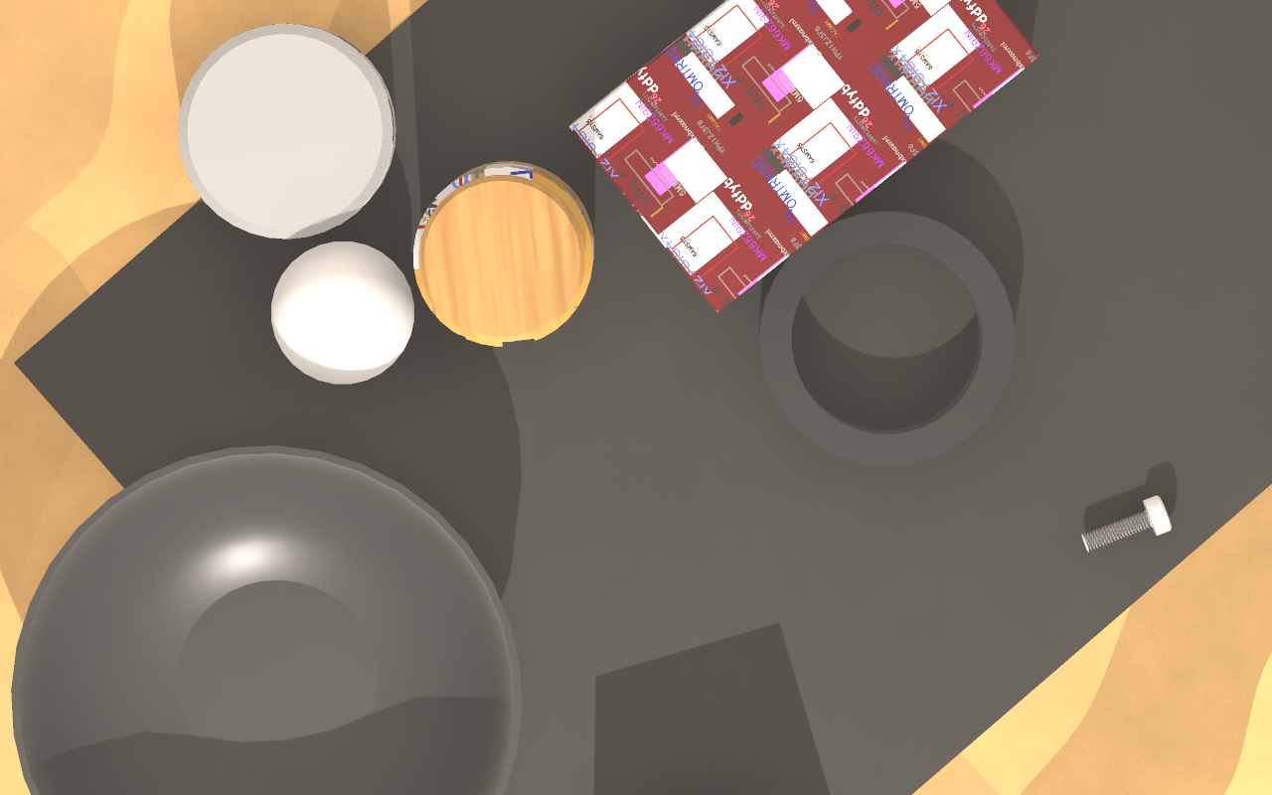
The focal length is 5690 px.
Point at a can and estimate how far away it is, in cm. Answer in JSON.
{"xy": [286, 130], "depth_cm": 224.4}
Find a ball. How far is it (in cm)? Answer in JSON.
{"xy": [342, 312], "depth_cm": 222.6}
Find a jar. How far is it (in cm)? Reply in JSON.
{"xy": [504, 253], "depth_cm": 215.8}
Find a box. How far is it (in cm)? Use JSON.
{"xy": [789, 120], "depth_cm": 221.7}
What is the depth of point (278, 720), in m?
2.29
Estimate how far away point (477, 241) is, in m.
2.16
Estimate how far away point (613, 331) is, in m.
2.28
